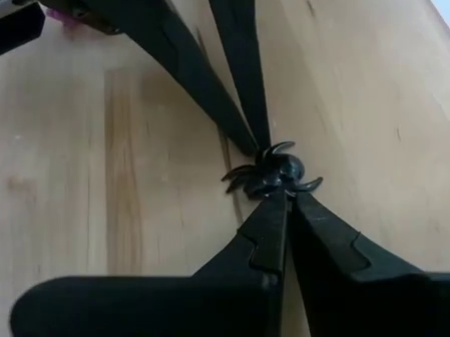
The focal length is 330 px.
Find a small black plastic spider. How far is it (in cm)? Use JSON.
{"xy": [277, 173], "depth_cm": 11.4}
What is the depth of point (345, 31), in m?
0.148
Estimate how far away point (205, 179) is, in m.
0.116
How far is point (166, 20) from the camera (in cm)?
9.6
